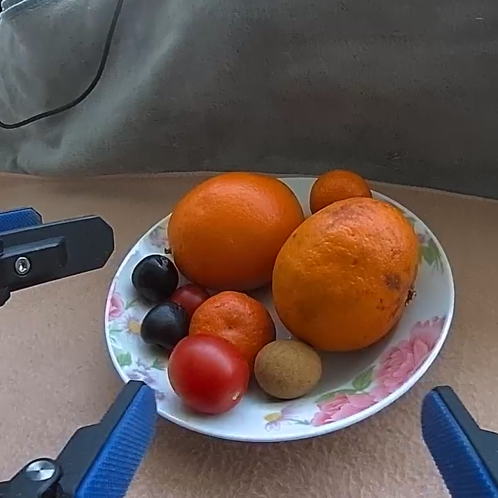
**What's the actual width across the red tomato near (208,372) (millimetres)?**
32

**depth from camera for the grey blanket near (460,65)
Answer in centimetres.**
19.6

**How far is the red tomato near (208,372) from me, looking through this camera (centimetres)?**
14.7

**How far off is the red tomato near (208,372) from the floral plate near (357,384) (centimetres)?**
6.3

